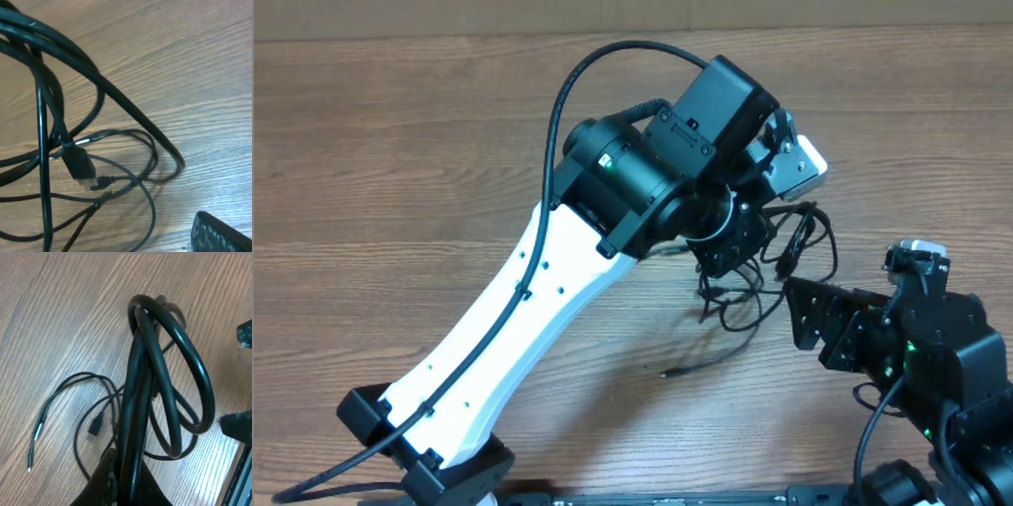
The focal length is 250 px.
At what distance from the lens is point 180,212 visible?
334 mm

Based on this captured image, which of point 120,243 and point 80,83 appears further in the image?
point 80,83

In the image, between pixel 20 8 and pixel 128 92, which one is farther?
pixel 20 8

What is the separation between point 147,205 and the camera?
0.351m

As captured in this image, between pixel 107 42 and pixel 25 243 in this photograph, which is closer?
pixel 25 243

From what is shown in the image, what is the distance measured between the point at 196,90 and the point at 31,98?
321mm

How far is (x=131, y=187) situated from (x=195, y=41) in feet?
0.819

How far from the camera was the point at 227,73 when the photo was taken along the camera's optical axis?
382 mm

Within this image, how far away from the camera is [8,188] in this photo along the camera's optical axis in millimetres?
445

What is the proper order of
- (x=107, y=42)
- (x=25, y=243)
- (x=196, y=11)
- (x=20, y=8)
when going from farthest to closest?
(x=20, y=8) > (x=107, y=42) > (x=196, y=11) > (x=25, y=243)

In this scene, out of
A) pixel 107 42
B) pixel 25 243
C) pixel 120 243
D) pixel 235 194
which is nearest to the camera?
pixel 235 194

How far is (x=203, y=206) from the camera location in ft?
1.075

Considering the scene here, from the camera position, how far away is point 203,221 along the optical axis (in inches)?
3.52

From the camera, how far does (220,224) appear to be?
0.278 ft

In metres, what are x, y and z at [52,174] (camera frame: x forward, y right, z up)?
(0.421, -0.125, -0.084)

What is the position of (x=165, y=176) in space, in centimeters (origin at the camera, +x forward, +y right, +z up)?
(35.6, 5.3, -6.9)

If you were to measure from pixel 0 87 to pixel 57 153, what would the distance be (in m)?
0.258

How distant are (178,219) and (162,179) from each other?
0.180 feet

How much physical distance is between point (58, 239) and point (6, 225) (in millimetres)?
115

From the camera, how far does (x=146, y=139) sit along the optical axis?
0.387m

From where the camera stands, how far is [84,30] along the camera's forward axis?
0.526m

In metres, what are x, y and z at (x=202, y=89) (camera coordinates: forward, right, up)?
(0.385, 0.108, 0.052)

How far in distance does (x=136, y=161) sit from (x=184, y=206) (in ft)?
0.295
